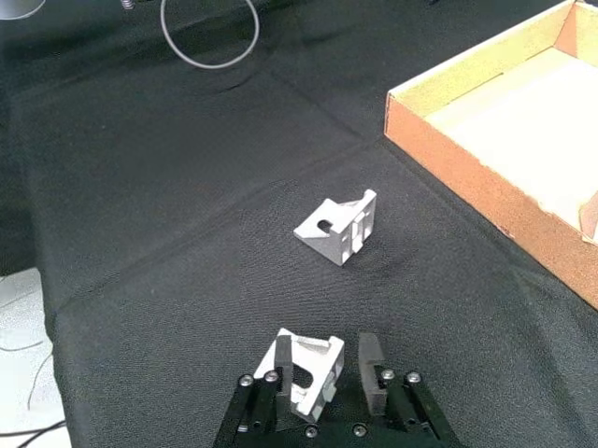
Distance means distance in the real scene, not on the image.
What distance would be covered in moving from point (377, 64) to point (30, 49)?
0.402 metres

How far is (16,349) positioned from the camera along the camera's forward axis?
3.449 ft

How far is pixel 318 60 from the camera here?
0.363m

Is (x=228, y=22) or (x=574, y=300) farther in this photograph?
(x=228, y=22)

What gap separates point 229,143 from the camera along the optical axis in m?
0.307

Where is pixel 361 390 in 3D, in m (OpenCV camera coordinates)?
(0.032, 0.085, 0.188)

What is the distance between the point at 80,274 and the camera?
249 mm

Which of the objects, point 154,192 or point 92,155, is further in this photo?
point 92,155

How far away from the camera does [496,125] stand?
0.944 ft

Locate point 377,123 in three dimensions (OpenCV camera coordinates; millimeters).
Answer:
(65, -84, 304)

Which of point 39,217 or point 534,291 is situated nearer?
point 534,291

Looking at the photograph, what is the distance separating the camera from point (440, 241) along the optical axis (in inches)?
9.26

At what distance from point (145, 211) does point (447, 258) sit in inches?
8.43

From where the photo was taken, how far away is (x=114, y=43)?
419 millimetres

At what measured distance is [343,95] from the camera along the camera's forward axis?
32.9 cm

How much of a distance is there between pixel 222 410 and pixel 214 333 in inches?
1.67

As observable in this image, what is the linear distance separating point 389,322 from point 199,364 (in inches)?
4.32

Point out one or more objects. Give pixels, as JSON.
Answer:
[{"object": "angle iron", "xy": [304, 372]}]
